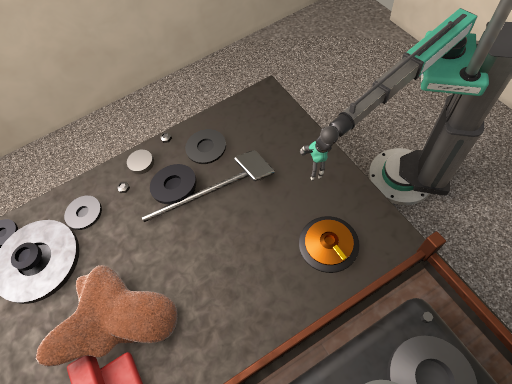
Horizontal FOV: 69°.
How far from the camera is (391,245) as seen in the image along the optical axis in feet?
5.84

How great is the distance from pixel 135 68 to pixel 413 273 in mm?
2926

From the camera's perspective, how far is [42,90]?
10.190 feet

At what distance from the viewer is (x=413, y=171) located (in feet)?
8.76

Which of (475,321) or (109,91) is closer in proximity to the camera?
(475,321)

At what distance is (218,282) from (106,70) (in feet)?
7.91

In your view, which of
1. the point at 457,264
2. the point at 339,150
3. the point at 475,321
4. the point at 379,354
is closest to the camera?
the point at 379,354

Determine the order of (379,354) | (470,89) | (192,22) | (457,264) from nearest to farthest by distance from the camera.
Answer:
(379,354) < (470,89) < (457,264) < (192,22)

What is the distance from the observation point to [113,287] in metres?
1.70

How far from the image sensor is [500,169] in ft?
9.11

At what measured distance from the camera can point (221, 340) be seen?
1650mm

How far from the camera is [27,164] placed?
3.28 meters

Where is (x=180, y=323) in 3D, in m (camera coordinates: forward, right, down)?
(1.704, -0.347, 0.604)

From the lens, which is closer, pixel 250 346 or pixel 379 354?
pixel 379 354

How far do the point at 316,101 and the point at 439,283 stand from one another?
2044 millimetres

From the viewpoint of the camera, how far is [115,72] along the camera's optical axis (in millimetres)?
3338

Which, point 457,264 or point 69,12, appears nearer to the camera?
point 457,264

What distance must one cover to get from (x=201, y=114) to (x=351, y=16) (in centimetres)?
237.5

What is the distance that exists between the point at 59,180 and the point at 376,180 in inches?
102.52

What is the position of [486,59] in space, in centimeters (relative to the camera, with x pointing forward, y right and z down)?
(170.6, 106.0, -60.9)

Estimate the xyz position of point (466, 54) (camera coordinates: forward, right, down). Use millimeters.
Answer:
(1773, 1006, -657)

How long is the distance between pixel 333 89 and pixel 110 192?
2168mm

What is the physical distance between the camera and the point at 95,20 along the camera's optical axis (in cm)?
291.8
